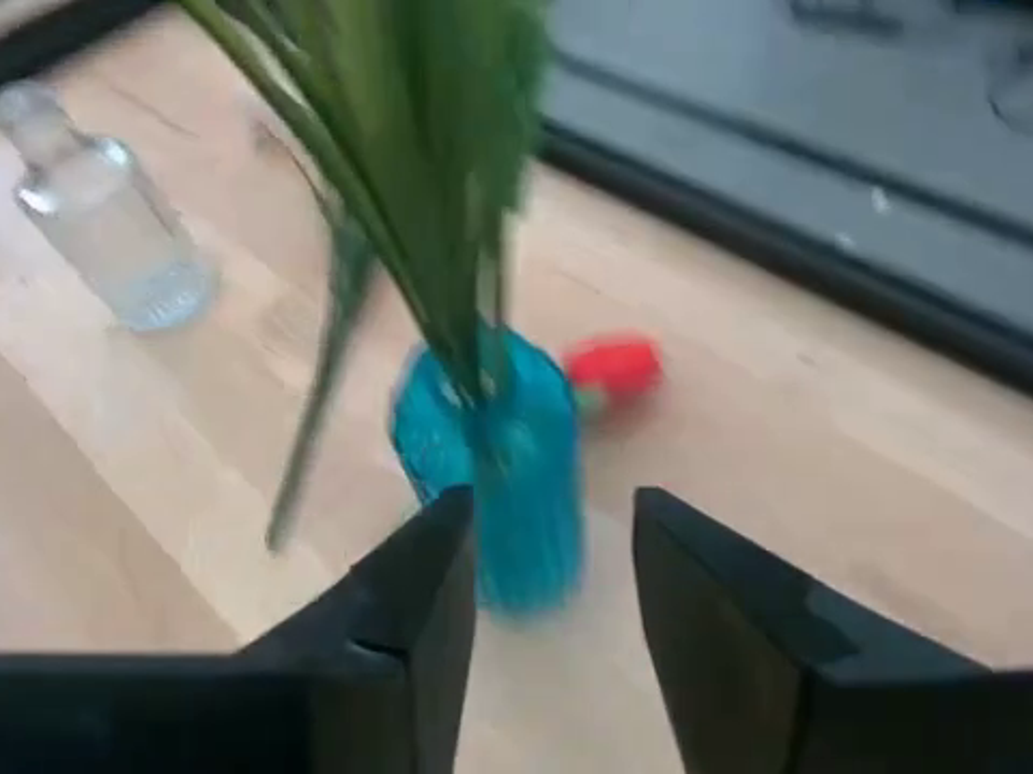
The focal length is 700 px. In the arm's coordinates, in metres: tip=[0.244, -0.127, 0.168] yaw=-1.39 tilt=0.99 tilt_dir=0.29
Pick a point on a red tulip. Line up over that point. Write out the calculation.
Red tulip: at (616, 368)
Where the gripper would land: (608, 720)
Error right in the image ≈ 0.018 m
Error up in the image ≈ 0.136 m
Image right, in the arm's axes = (cos(yaw), sin(yaw)) = (cos(-1.39), sin(-1.39)) = (0.180, -0.984)
Image up, in the arm's axes = (-sin(yaw), cos(yaw)) = (0.984, 0.180)
Move = error right × image right + error up × image up = 0.018 × (0.180, -0.984) + 0.136 × (0.984, 0.180) = (0.137, 0.007) m
Goal = tip + move = (0.244, -0.127) + (0.137, 0.007) = (0.381, -0.120) m
Length of the move = √(0.137² + 0.007²) = 0.137 m
Lined up before the move (within 0.02 m)? 0.137 ≥ 0.02, so no
